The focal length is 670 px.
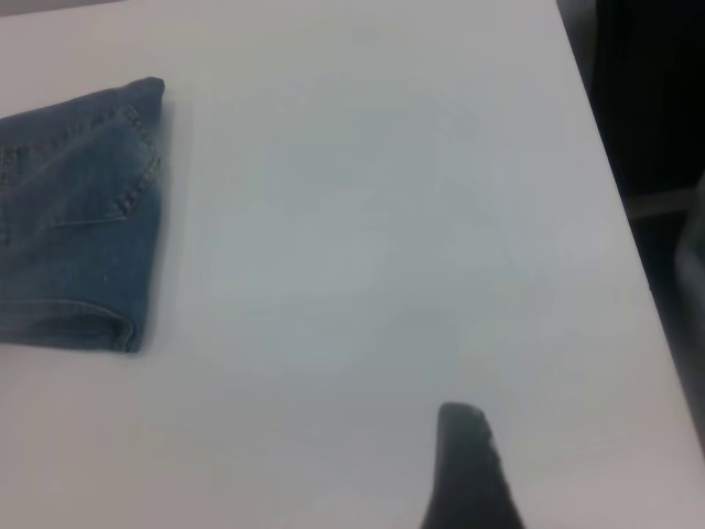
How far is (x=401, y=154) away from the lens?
1.793 feet

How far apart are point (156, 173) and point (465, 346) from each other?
11.35 inches

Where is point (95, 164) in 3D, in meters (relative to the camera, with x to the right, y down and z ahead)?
(-0.208, -0.087, 0.559)

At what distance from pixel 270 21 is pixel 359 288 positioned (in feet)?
1.057

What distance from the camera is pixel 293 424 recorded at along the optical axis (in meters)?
0.431

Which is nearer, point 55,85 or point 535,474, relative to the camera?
point 535,474

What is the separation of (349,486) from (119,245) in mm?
253

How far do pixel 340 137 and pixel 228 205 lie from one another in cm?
11.2

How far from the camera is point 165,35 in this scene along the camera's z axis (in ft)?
2.164

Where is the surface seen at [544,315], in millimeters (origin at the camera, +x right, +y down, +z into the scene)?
(134, 31, 456)

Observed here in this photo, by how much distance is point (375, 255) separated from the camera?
0.495 meters

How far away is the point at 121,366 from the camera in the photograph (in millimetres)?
466

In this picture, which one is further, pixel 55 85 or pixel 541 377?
pixel 55 85

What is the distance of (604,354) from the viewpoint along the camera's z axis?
43.6cm

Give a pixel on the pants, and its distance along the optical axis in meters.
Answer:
[66,220], 0.530 meters

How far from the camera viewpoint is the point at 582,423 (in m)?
0.413

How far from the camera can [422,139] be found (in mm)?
554
